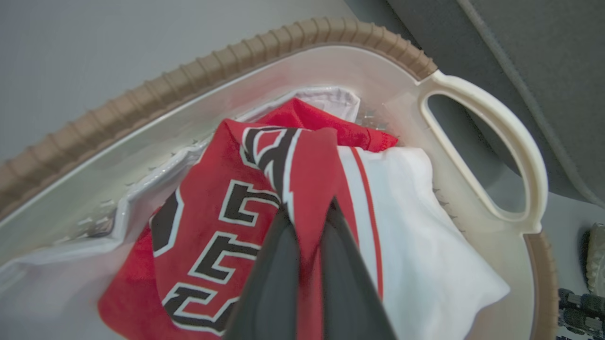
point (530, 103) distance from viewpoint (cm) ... 21
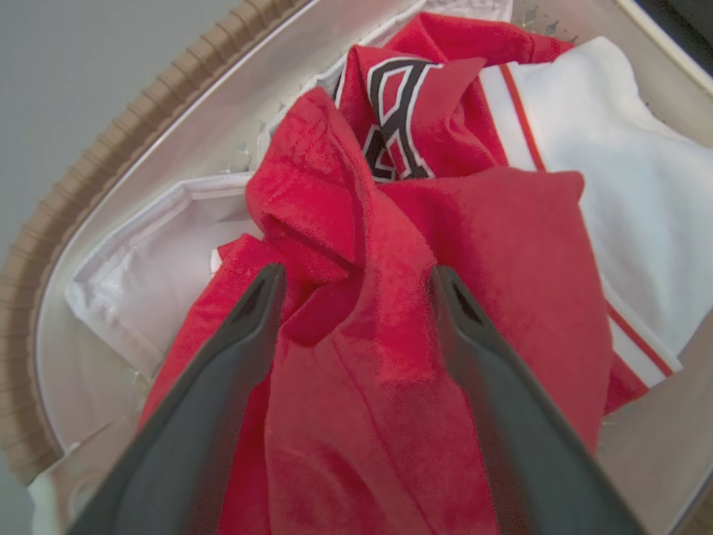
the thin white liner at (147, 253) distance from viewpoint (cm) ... 14
